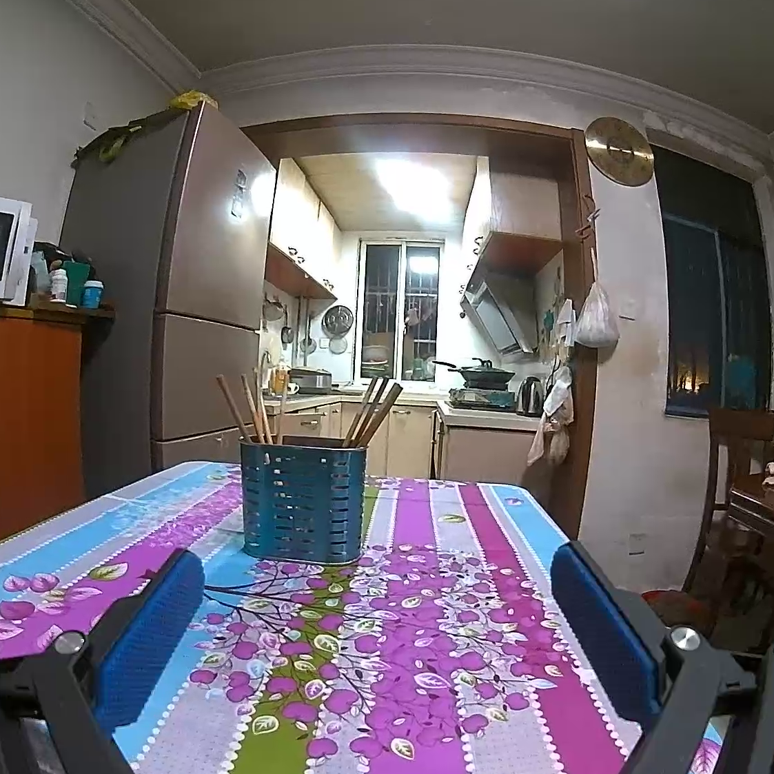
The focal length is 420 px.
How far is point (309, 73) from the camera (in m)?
1.449
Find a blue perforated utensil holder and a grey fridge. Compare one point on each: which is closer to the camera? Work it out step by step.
Blue perforated utensil holder: at (304, 490), depth ≈ 46.7 cm
Grey fridge: at (170, 225), depth ≈ 96.9 cm
Comparison: 46.7 < 96.9
Closer: blue perforated utensil holder
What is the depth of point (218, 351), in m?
1.266
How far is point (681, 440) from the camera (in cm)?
149.7
